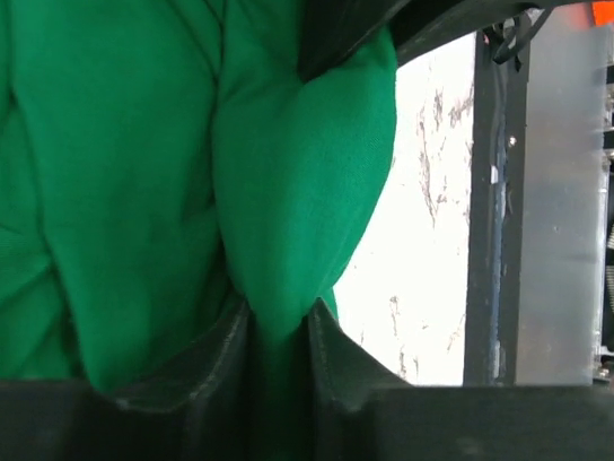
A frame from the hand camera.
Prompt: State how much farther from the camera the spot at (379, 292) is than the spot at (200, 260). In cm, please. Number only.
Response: 11.6

